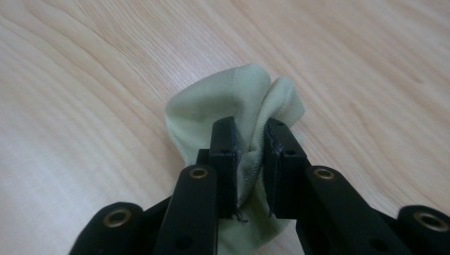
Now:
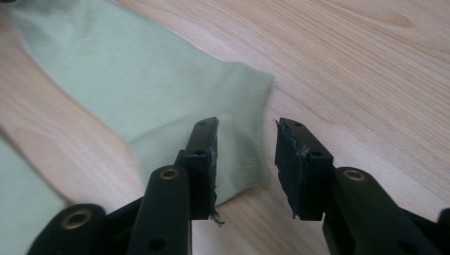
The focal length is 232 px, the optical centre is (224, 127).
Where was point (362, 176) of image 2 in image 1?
on the gripper
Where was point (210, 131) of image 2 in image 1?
on the gripper
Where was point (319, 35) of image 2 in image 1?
out of view
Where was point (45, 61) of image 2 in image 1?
out of view
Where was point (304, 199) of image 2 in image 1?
on the gripper
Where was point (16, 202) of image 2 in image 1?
out of view
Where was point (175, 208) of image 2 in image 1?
on the gripper
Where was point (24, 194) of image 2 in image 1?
out of view
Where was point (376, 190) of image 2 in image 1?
on the gripper
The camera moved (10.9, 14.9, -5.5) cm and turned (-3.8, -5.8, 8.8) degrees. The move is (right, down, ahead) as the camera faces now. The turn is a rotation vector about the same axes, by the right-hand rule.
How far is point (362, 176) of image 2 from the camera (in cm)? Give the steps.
Same point in image 1: it moves with the camera, so can't triangulate
Depth by eye ≈ 6.9 cm
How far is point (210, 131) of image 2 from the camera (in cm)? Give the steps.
Same point in image 1: it moves with the camera, so can't triangulate
Depth by eye ≈ 9.2 cm
